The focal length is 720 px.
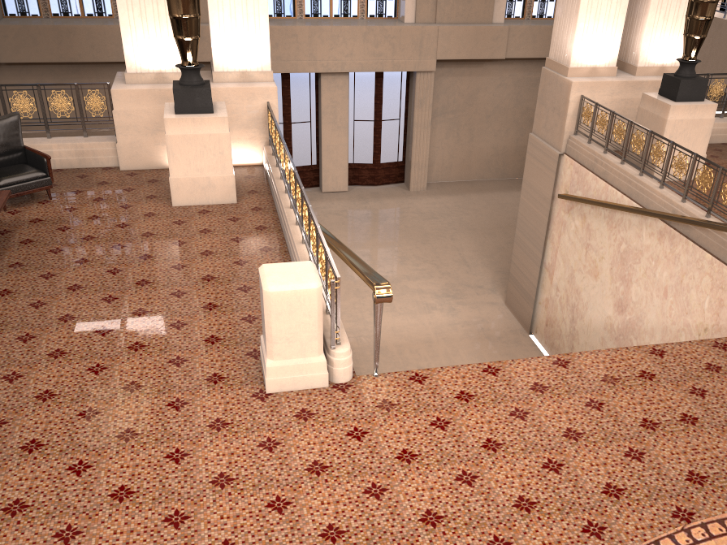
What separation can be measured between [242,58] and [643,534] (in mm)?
7337

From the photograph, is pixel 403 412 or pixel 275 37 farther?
pixel 275 37

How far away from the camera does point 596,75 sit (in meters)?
10.2

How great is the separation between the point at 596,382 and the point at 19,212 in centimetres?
616

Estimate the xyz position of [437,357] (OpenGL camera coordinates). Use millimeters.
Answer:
(1133, -1305, -10872)

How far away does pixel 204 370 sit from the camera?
5203 millimetres

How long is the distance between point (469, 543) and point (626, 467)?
124 centimetres

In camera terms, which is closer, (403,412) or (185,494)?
(185,494)

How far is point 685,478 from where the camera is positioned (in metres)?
4.24

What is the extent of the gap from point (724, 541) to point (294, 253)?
13.8ft

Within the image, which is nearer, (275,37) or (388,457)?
(388,457)

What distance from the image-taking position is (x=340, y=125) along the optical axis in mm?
16529

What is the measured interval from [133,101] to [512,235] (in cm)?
874

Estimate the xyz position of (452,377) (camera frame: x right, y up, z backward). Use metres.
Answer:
(0.66, -0.77, -5.19)

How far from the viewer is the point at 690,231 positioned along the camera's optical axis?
24.9 ft

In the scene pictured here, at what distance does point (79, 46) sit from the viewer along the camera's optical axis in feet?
48.1

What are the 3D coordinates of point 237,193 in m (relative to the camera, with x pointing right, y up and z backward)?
(-1.46, 0.90, -8.48)

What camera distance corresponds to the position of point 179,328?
226 inches

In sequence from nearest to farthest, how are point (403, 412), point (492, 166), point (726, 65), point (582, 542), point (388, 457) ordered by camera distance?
point (582, 542)
point (388, 457)
point (403, 412)
point (726, 65)
point (492, 166)

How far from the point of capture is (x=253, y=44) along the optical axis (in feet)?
29.8

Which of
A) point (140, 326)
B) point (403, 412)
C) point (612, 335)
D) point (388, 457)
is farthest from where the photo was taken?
point (612, 335)

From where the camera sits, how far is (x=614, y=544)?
376cm

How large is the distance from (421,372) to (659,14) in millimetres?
7294
